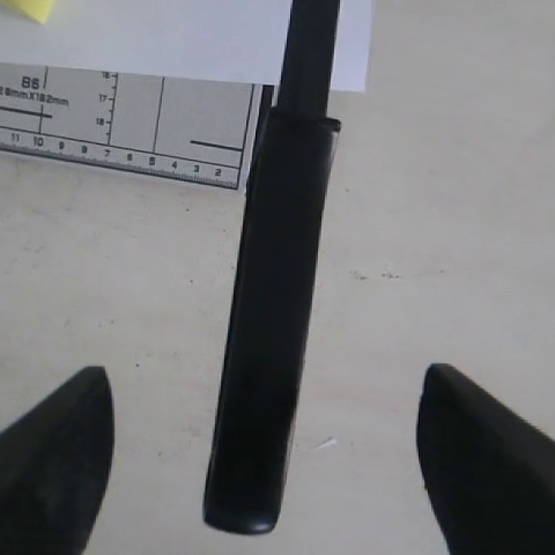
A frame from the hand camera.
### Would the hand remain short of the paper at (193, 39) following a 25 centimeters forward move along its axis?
nope

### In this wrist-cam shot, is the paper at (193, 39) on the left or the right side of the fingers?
left

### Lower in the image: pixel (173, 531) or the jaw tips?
pixel (173, 531)

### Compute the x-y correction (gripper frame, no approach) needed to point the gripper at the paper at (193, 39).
3.2 centimeters to the left, 7.2 centimeters up

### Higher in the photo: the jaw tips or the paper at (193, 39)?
the paper at (193, 39)

